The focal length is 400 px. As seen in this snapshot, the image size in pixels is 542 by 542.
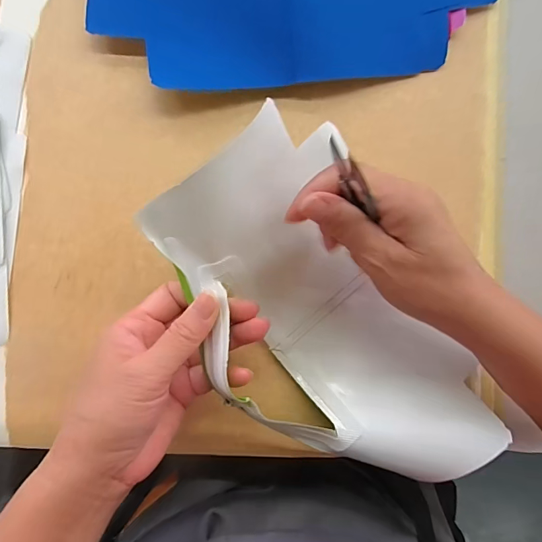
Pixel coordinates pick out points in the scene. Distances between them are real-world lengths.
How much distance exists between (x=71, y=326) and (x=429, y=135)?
1.036 feet

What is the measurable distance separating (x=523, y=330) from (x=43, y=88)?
1.239 feet

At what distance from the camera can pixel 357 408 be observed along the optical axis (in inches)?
11.05

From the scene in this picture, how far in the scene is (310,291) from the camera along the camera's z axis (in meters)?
0.302

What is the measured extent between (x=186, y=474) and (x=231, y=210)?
10.55 inches

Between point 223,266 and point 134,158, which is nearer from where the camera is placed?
point 223,266

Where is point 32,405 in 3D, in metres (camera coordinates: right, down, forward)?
(-0.177, 0.100, 0.294)

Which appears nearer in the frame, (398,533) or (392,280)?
(392,280)

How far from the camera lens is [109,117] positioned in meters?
0.306

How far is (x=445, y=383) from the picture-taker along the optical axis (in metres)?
0.281

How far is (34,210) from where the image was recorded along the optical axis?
303mm

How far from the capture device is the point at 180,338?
9.18 inches

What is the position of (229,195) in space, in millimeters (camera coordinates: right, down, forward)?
(-24, -44, 232)

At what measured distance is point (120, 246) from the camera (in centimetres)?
30.6

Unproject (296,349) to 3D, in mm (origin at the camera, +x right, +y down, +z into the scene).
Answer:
(19, 59, 299)

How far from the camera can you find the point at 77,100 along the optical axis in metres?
0.307

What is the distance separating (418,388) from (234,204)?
0.595 feet

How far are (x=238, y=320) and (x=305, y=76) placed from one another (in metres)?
0.198

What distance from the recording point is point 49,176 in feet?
0.998

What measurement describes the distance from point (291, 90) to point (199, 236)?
154mm

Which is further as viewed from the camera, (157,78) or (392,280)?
(157,78)
